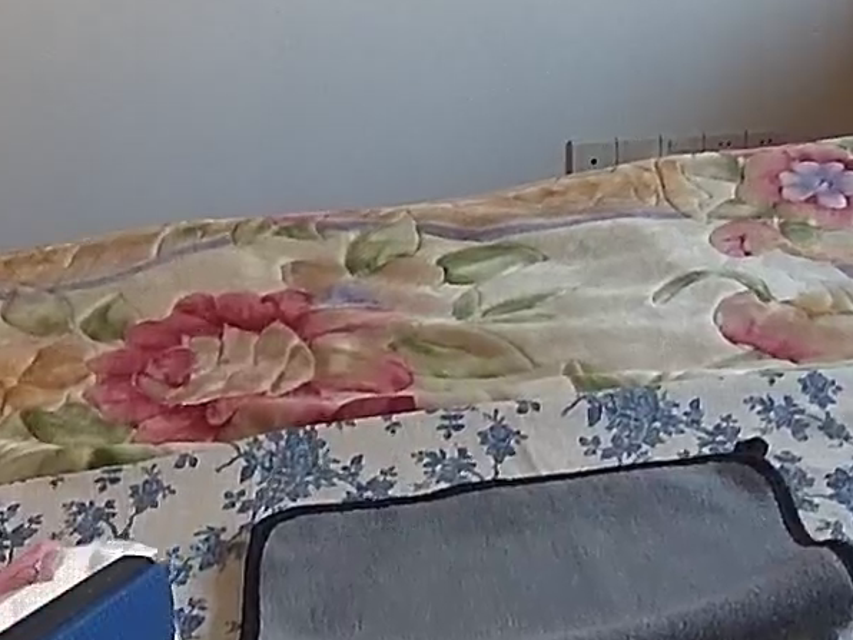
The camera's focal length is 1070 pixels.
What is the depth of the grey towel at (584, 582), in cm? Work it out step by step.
Actual span ≈ 28.3 cm
Opposite edges: (241, 630), (835, 548)
Span in the image = √((835 − 241)² + (630 − 548)²) = 600 px
Depth = focal length × actual span ÷ span in the image = 1070 × 28.3 ÷ 600 = 50.5 cm
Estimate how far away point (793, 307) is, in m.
0.869
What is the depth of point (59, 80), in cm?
162.5
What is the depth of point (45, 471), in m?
0.652
